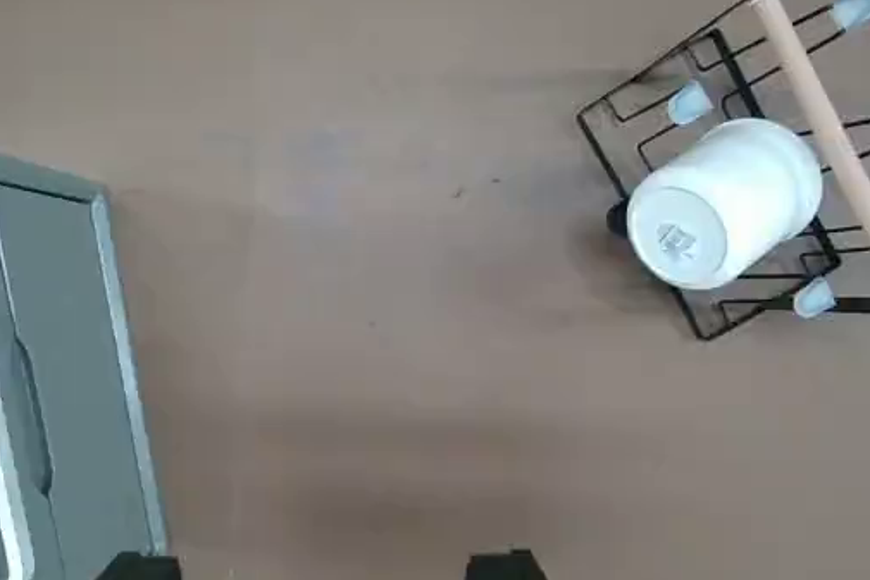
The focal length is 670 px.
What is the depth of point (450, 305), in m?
0.584
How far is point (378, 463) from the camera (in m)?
0.604
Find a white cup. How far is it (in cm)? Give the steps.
Position in the image: (741, 190)
Edges: (687, 151), (763, 254)
Size in the image = √((763 − 687)² + (254 − 151)²) = 128 px
Physical size ≈ 8.2 cm
Distance from the camera = focal length × physical size ÷ size in the image = 670 × 8.2 ÷ 128 = 42.9 cm
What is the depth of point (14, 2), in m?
0.561
